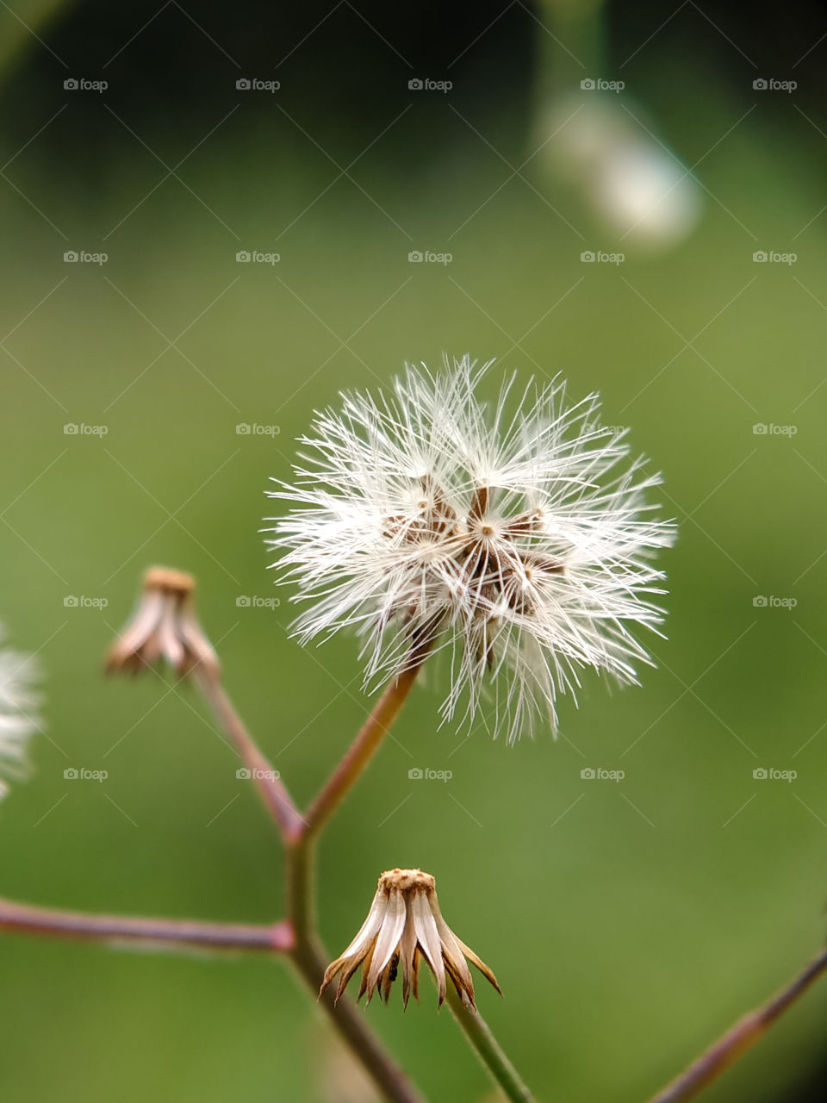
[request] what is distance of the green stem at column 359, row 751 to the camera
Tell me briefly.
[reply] I'd say 6cm.
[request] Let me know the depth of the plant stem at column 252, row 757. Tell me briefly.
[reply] Approximately 6cm.
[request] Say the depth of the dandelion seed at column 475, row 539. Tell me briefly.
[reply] Roughly 6cm.
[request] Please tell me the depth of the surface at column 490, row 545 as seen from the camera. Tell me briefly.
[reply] Close to 6cm.
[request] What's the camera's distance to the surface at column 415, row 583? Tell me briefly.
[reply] It's roughly 6cm from the lens.
